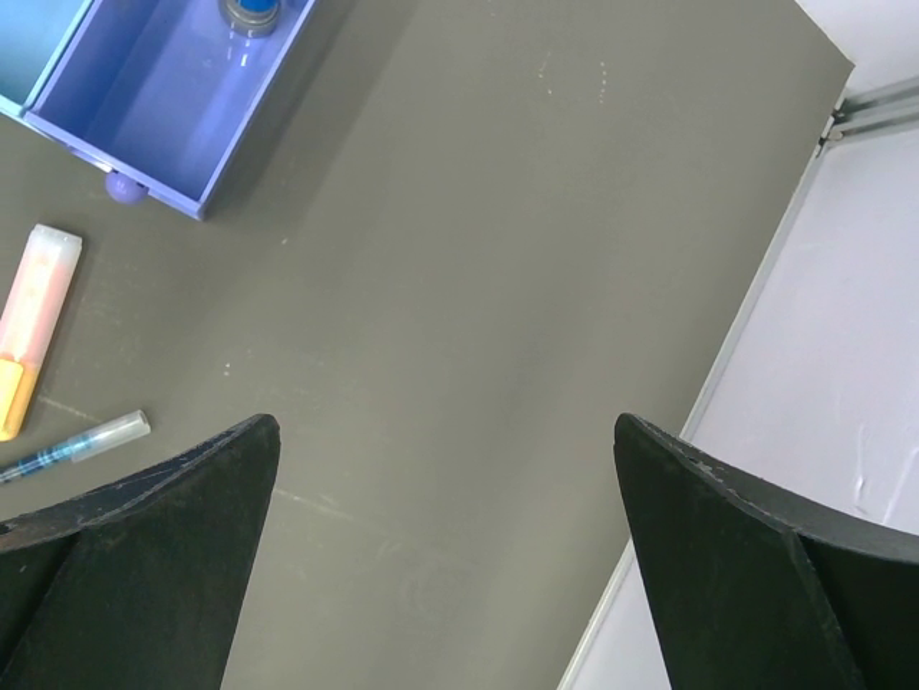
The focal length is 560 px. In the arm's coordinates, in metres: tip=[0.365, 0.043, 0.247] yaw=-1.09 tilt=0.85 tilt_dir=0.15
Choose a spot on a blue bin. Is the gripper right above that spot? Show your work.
Blue bin: at (36, 28)
Spot straight below the gripper: (322, 353)
Error right in the image ≈ -0.146 m
Error up in the image ≈ 0.173 m
Image right, in the arm's axes = (cos(yaw), sin(yaw)) = (cos(-1.09), sin(-1.09)) = (0.462, -0.887)
Image up, in the arm's axes = (-sin(yaw), cos(yaw)) = (0.887, 0.462)
Move = error right * image right + error up * image up = -0.146 * (0.462, -0.887) + 0.173 * (0.887, 0.462) = (0.086, 0.209) m
Goal = tip + move = (0.365, 0.043) + (0.086, 0.209) = (0.451, 0.252) m
Distance to move = sqrt(0.086^2 + 0.209^2) = 0.226 m
Lined up (within 0.02 m)? 0.226 >= 0.02, so no
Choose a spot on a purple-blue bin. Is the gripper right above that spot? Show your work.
Purple-blue bin: at (154, 92)
Spot straight below the gripper: (322, 353)
Error right in the image ≈ -0.093 m
Error up in the image ≈ 0.149 m
Image right, in the arm's axes = (cos(yaw), sin(yaw)) = (cos(-1.09), sin(-1.09)) = (0.462, -0.887)
Image up, in the arm's axes = (-sin(yaw), cos(yaw)) = (0.887, 0.462)
Move = error right * image right + error up * image up = -0.093 * (0.462, -0.887) + 0.149 * (0.887, 0.462) = (0.089, 0.151) m
Goal = tip + move = (0.365, 0.043) + (0.089, 0.151) = (0.454, 0.194) m
Distance to move = sqrt(0.089^2 + 0.151^2) = 0.175 m
Lined up (within 0.02 m)? 0.175 >= 0.02, so no
